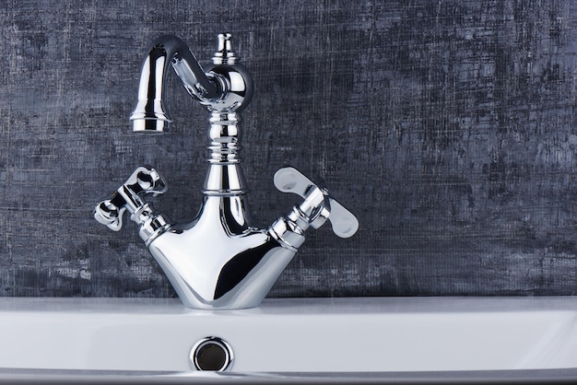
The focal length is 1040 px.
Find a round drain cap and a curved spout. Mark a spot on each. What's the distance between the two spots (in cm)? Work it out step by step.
Round drain cap: at (211, 355), depth: about 64.4 cm
Curved spout: at (155, 83), depth: about 61.8 cm
Difference in the image plane: about 16.9 cm
Depth difference = 64.4 - 61.8 = 2.6 cm
Straight-line distance = sqrt(difference in the image plane^2 + depth difference^2) = sqrt(16.9^2 + 2.6^2) = 17.1 cm
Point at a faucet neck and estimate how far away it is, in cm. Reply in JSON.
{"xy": [224, 157], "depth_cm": 66.1}
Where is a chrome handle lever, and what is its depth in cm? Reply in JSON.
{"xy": [316, 203], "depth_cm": 65.1}
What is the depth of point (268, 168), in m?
0.717
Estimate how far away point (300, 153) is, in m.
0.716
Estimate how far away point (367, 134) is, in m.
0.716
